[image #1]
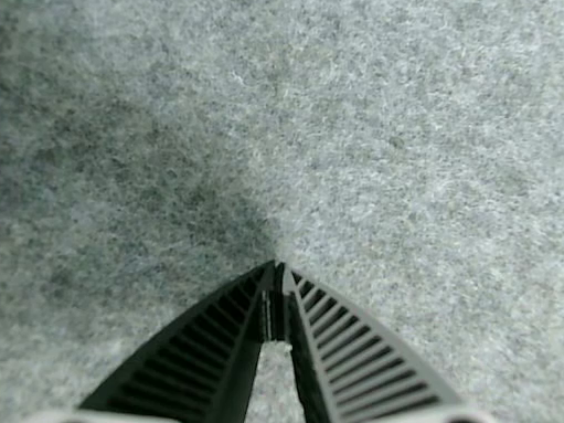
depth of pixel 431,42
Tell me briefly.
Close to 0.134 meters.
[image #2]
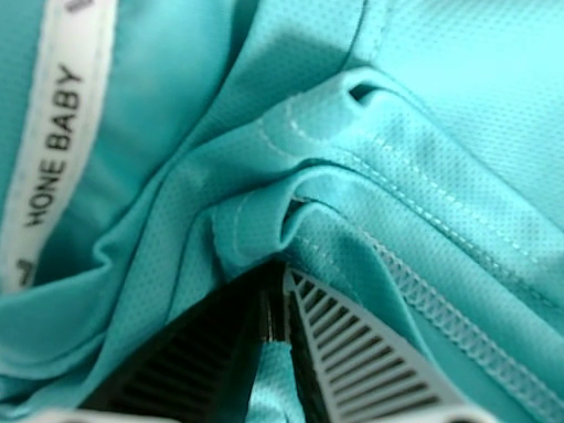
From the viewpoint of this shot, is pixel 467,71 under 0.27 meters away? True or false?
True.
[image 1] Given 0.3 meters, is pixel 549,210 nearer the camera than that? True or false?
True.
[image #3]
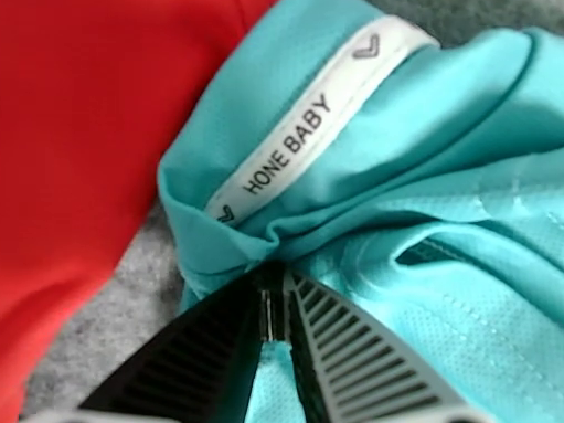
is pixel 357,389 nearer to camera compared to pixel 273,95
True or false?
True.
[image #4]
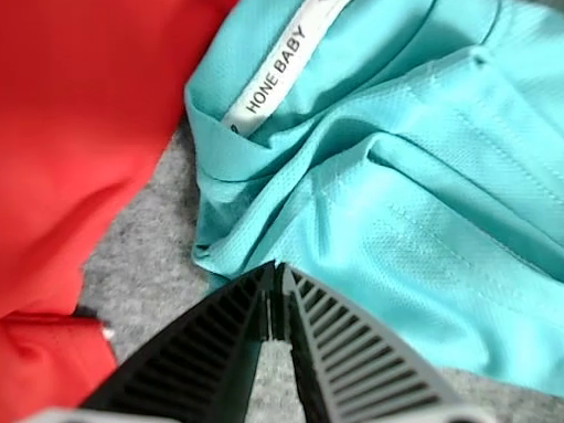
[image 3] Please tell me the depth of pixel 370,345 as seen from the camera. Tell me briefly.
0.098 meters.
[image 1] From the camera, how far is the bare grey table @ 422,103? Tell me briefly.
Around 0.134 meters.
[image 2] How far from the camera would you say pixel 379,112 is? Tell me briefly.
0.112 meters or so.
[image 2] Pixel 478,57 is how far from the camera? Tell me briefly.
Roughly 0.110 meters from the viewpoint.
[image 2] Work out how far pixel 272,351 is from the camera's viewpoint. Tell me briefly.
Depth: 0.123 meters.
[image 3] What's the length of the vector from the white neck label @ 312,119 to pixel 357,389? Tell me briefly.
Looks like 0.085 meters.
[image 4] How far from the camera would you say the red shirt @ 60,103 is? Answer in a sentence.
I'd estimate 0.143 meters.
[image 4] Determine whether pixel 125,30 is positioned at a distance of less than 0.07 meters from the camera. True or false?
False.
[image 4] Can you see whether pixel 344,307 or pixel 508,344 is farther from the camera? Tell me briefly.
pixel 508,344
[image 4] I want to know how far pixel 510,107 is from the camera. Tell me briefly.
0.152 meters.
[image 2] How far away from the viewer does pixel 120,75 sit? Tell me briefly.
0.104 meters.
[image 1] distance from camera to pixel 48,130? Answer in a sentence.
It's about 0.123 meters away.
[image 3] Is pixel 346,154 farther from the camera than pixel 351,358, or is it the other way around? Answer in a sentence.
The farther one is pixel 346,154.
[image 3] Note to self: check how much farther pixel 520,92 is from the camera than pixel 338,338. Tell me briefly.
Approximately 0.044 meters.
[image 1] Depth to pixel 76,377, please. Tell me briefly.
0.125 meters or so.
